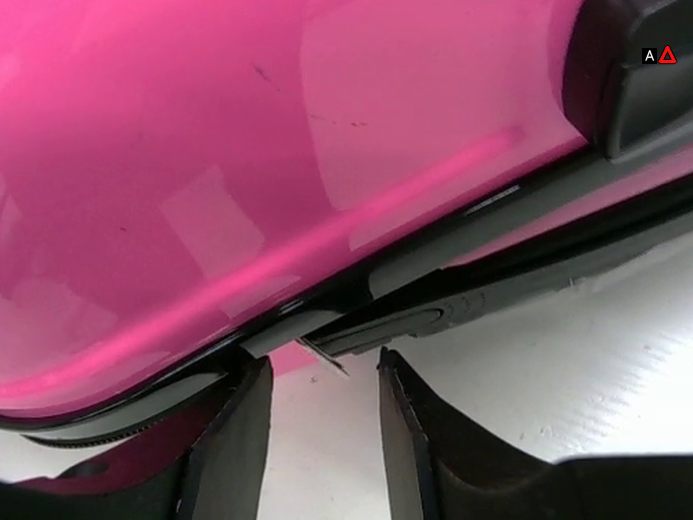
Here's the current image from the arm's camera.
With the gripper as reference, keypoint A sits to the right.
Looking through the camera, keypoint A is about 8.5 cm away.
